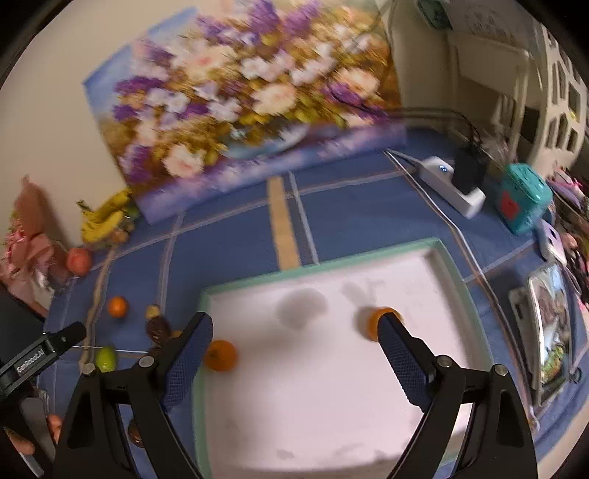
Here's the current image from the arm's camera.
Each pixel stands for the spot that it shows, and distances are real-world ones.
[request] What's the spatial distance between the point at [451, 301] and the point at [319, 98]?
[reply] The point at [451, 301] and the point at [319, 98] are 368 mm apart.
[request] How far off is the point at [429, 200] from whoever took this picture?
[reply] From where the picture was taken, the point at [429, 200] is about 296 mm away.
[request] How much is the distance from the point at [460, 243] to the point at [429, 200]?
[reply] Going straight from the point at [460, 243] to the point at [429, 200] covers 90 mm.
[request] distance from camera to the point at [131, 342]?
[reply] The distance between the lens and the point at [131, 342] is 266 mm.
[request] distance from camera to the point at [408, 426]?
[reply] The depth of the point at [408, 426] is 144 mm.
